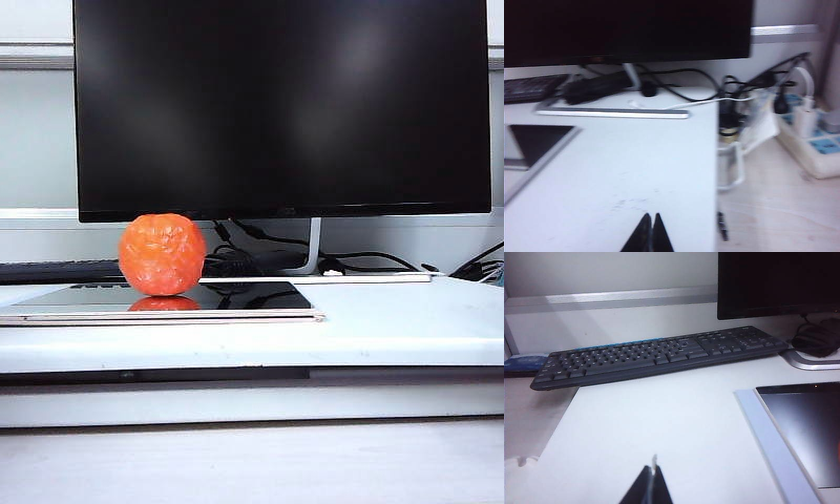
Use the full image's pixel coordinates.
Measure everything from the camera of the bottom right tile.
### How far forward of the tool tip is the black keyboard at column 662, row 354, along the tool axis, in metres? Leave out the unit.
0.325

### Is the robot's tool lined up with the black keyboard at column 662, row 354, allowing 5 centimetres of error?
No

